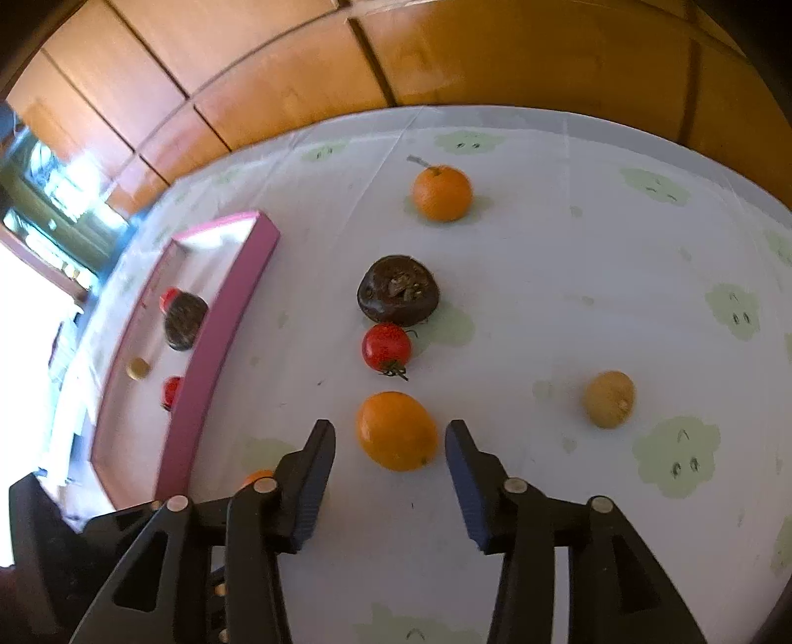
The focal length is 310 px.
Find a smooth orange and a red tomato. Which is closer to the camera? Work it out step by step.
Smooth orange: pixel (397, 430), depth ≈ 12.8 cm
Red tomato: pixel (386, 347), depth ≈ 15.4 cm
Compare the depths: 12.8 < 15.4
Closer: smooth orange
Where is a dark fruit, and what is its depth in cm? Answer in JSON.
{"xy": [399, 290], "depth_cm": 16.2}
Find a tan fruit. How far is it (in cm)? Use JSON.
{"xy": [609, 399], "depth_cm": 10.8}
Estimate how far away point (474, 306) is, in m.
0.168
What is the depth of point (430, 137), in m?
0.248
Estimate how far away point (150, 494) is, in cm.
18.7
